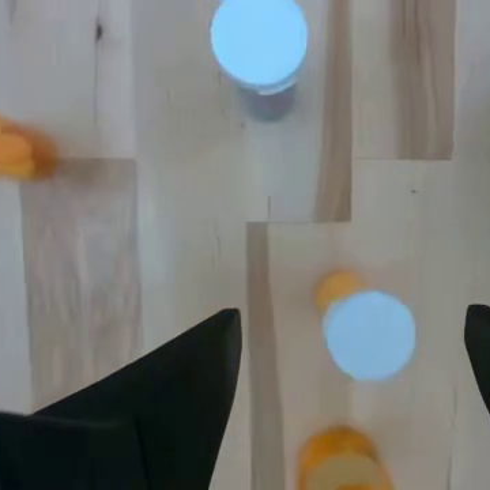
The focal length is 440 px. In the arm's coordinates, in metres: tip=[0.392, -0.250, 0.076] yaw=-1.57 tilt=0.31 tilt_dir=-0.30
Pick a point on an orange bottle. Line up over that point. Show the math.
Orange bottle: pixel (369, 334)
Where the gripper would land: (342, 315)
Error right in the image: about 0.007 m
Error up in the image: about -0.005 m
Image right, in the arm's axes = (cos(yaw), sin(yaw)) = (cos(-1.57), sin(-1.57)) = (0.001, -1.000)
Image up, in the arm's axes = (-sin(yaw), cos(yaw)) = (1.000, 0.001)
Move = error right * image right + error up * image up = 0.007 * (0.001, -1.000) + (-0.005) * (1.000, 0.001) = (-0.005, -0.007) m
Goal = tip + move = (0.392, -0.250) + (-0.005, -0.007) = (0.387, -0.257) m
Distance to move = sqrt((-0.005)^2 + (-0.007)^2) = 0.009 m
Lined up before moving (within 0.02 m)? 0.009 < 0.02, so yes
